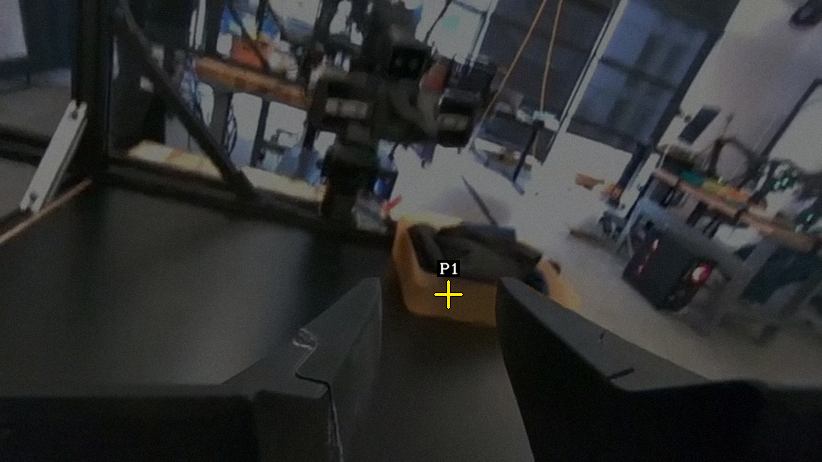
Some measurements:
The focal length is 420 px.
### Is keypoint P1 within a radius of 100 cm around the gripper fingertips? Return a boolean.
True

